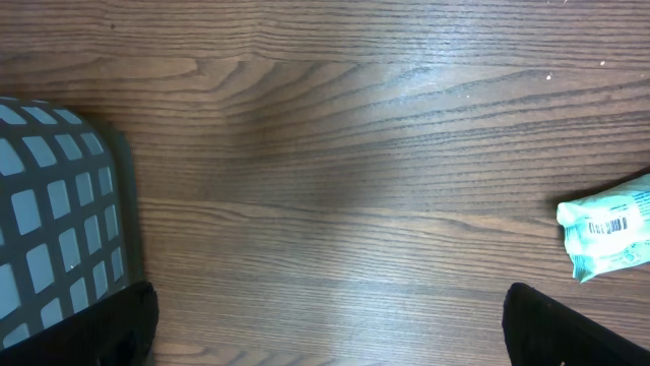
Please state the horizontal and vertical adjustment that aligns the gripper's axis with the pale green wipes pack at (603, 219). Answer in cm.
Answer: To line the gripper up with the pale green wipes pack at (603, 219) in its own frame, it should move 22.4 cm right and 6.9 cm down.
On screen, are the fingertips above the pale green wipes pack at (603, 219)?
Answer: No.
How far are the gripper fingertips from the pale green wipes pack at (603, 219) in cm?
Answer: The pale green wipes pack at (603, 219) is 28.0 cm away.
